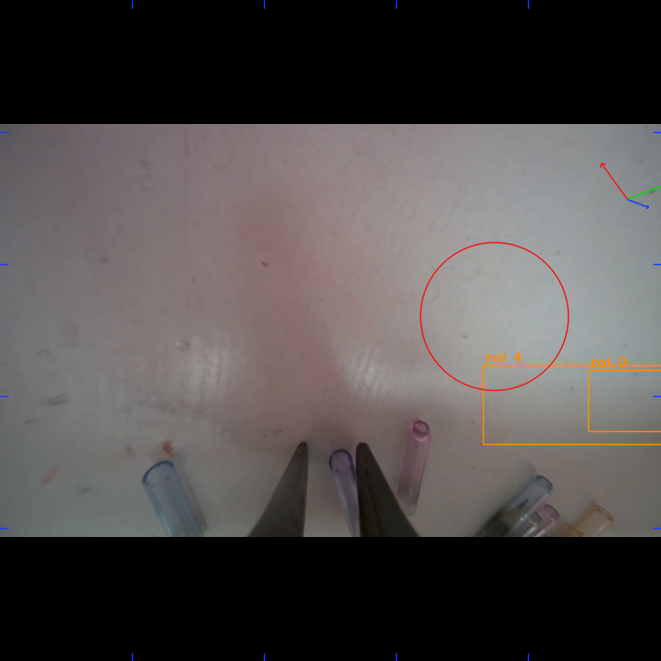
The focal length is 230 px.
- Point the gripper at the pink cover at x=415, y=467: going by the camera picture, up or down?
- Aiming the end effector at the pink cover at x=415, y=467 requires, in the camera image, a move down.
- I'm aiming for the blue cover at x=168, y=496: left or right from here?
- In the photo, the blue cover at x=168, y=496 is found to the left of the gripper.
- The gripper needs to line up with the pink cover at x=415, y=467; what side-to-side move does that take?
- The side-to-side move that centers the gripper on the pink cover at x=415, y=467 is 4.0 cm right.
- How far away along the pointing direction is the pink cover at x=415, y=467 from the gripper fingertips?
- For the fingertips to be even with the pink cover at x=415, y=467, the arm must advance 0.8 cm.
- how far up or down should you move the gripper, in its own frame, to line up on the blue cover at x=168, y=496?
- Viewed through the wrist-mounted camera, the blue cover at x=168, y=496 is displaced vertically from the gripper's boresight by 0.6 cm down.
